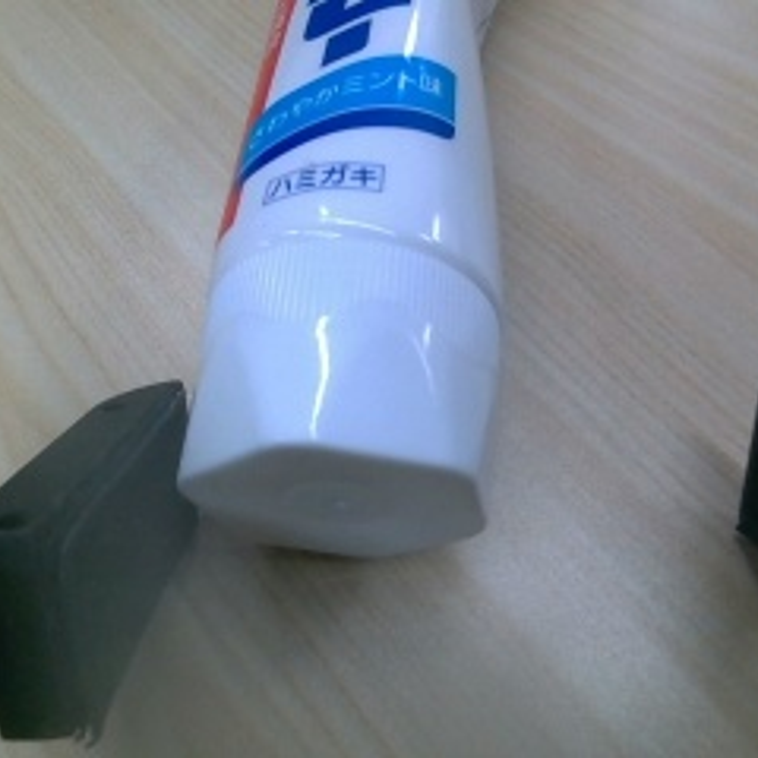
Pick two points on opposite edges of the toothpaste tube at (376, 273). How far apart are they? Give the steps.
Real size ≈ 3.5 cm
Edges: (217, 258), (497, 286)
Apparent size = √((497 - 217)² + (286 - 258)²) = 281 px
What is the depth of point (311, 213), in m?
0.080
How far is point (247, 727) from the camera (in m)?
0.093
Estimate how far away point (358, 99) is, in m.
0.089
